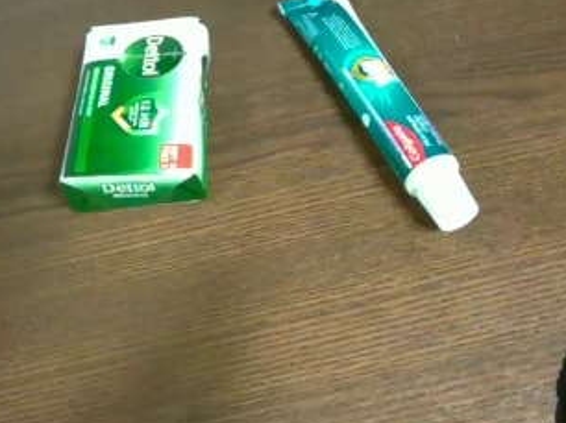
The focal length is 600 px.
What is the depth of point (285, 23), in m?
0.310
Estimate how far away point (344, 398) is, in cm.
20.4
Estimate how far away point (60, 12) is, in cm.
33.3
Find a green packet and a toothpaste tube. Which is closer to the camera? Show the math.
Green packet: pixel (137, 126), depth: about 24.5 cm
Toothpaste tube: pixel (322, 15), depth: about 29.3 cm
Comparison: 24.5 < 29.3
Closer to the camera: green packet
